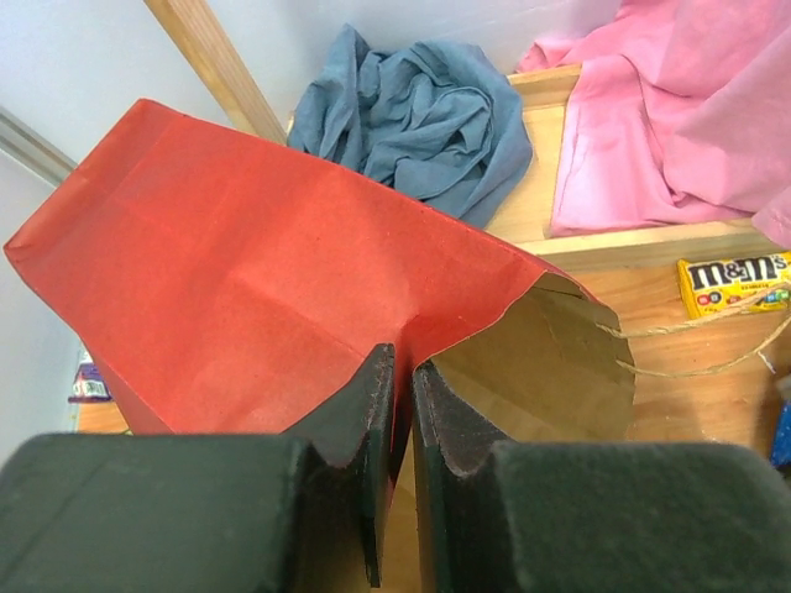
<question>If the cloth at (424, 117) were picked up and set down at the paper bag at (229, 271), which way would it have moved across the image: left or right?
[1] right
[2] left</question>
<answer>[2] left</answer>
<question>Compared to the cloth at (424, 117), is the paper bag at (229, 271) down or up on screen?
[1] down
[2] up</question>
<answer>[1] down</answer>
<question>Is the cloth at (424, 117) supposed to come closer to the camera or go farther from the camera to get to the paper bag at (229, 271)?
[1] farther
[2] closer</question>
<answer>[2] closer</answer>
